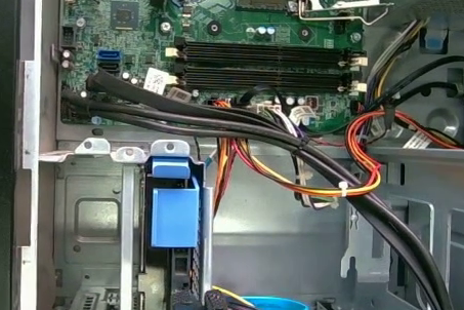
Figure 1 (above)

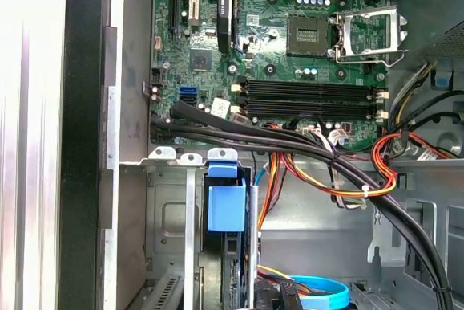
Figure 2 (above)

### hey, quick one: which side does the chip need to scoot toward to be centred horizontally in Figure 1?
right

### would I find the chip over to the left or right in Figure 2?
right

